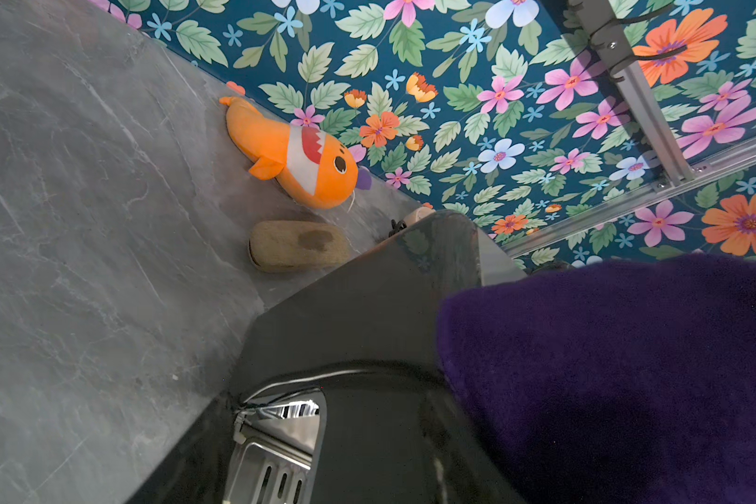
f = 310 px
<question>I'm about to grab the brown sponge. How wide is it?</question>
<answer>about 62 mm</answer>
<question>Estimate the camera's range to the brown sponge.</question>
<answer>about 401 mm</answer>
<question>Length of the straight line joining the orange fish plush at (295, 154) and the brown sponge at (288, 244)?</question>
<answer>about 113 mm</answer>
